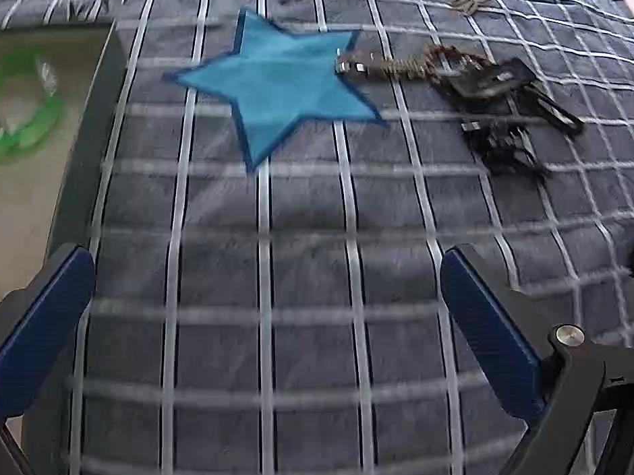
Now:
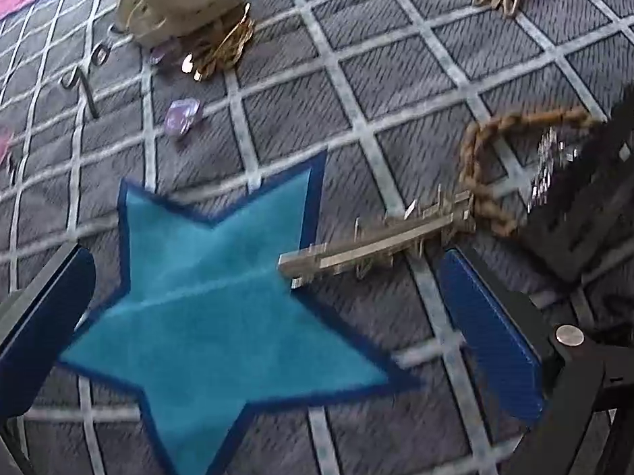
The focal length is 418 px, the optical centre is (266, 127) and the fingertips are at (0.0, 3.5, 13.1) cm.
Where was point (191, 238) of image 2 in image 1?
[282, 40]
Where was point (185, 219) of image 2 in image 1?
[280, 32]
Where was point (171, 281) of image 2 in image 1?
[267, 54]
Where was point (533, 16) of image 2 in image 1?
[477, 20]
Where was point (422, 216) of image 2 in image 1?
[403, 64]
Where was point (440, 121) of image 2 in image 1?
[417, 37]
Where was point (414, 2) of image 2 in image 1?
out of view
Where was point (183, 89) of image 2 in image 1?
out of view
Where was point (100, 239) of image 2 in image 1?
[222, 27]
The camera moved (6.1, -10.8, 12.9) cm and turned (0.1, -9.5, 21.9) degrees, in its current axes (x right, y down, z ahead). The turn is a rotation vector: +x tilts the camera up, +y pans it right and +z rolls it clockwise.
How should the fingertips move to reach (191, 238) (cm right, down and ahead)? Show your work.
Same point in image 1: (282, 40)
Lens distortion: small
Corrected for the turn = (282, 40) rotated by (-0.1, 9.5, -21.9) degrees = (316, 27)
Shift in y = 27 - 238 = -211 px
Pixels from centre = 27 - 127 = -100 px
Depth = (focal length · move down - pixels from centre · move ahead) / shift = (418 · (-10.8) - (-100) · 12.9) / (-211) = (-4514.4 - (-1290)) / (-211) = -3224.4 / (-211) = 15.3 cm
Right of the camera ≈ -2.9 cm
Down from the camera ≈ 4.3 cm
From the fingertips = (right, down, depth) - fingertips = (-2.9, 4.3, 15.3) - (0.0, 3.5, 13.1) = (-2.9, 0.8, 2.2) cm
Between the fingers? no
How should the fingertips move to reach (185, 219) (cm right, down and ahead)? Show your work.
Same point in image 1: (280, 32)
Lens distortion: small
Corrected for the turn = (280, 32) rotated by (-0.1, 9.5, -21.9) degrees = (312, 20)
Shift in y = 20 - 219 = -199 px
Pixels from centre = 20 - 127 = -107 px
Depth = (focal length · move down - pixels from centre · move ahead) / shift = (418 · (-10.8) - (-107) · 12.9) / (-199) = (-4514.4 - (-1380.3)) / (-199) = -3134.1 / (-199) = 15.7 cm
Right of the camera ≈ -3.1 cm
Down from the camera ≈ 3.6 cm
From the fingertips = (right, down, depth) - fingertips = (-3.1, 3.6, 15.7) - (0.0, 3.5, 13.1) = (-3.1, 0.1, 2.6) cm
Between the fingers? no
